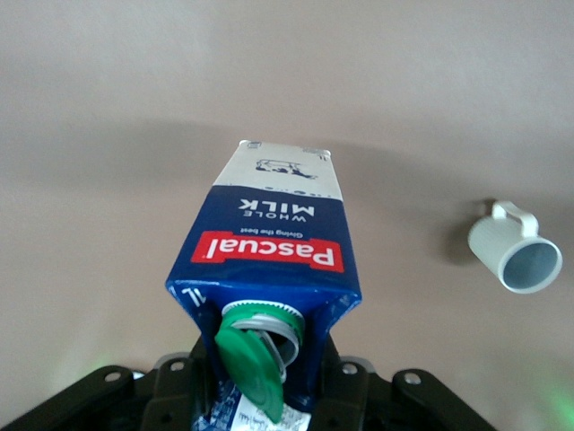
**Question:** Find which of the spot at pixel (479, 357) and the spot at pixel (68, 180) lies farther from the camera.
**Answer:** the spot at pixel (479, 357)

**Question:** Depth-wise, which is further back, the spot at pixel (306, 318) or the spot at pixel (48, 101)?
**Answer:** the spot at pixel (48, 101)

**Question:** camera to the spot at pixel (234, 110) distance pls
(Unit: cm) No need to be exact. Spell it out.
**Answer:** forty-eight centimetres

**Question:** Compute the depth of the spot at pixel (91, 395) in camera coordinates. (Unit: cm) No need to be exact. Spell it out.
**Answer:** ten centimetres

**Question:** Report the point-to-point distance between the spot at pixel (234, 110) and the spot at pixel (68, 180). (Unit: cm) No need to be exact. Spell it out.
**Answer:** twenty-seven centimetres

